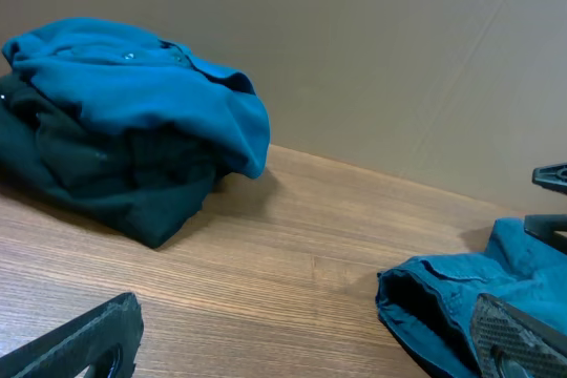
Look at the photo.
Q1. How far in front of the tool tip does the blue fabric seen at 130,82 sit along the approach axis, ignoring sideways offset?
A) 54.5 centimeters
B) 25.8 centimeters
A1. B

Q2. How far in front of the tool tip does the cloth seen at 134,177 sit along the approach axis, ignoring sideways offset?
A) 22.4 centimeters
B) 10.3 centimeters
A2. A

Q3. Which way should I jog the tool to line it up with the cloth seen at 134,177, left or right?
A) right
B) left
A3. B

